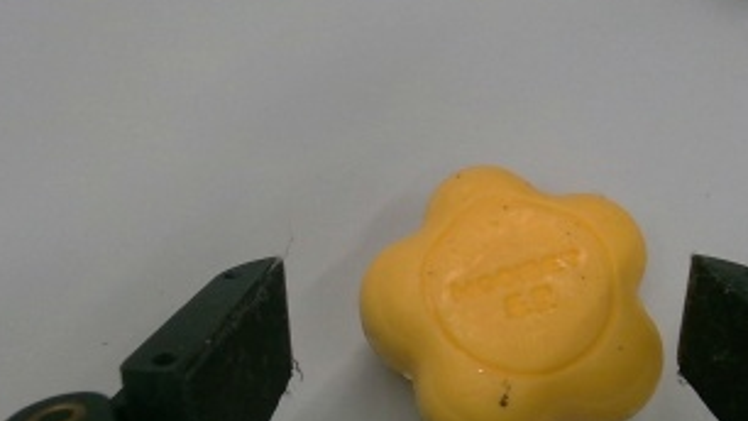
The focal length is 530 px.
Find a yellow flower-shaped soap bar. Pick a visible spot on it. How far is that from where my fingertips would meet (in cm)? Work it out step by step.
Where the fingertips would meet: pixel (475, 292), depth ≈ 11.4 cm
Yellow flower-shaped soap bar: pixel (507, 321), depth ≈ 10.4 cm
Forward = object depth - fingertip depth = 10.4 - 11.4 = -1.0 cm
Right of the fingertips ≈ 0.5 cm
Down from the fingertips ≈ 0.5 cm
Distance = sqrt(forward^2 + right^2 + down^2) = sqrt((-1.0)^2 + 0.5^2 + 0.5^2) = 1.2 cm
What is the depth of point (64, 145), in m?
0.164
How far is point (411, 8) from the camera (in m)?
0.188
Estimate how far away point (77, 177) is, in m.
0.159
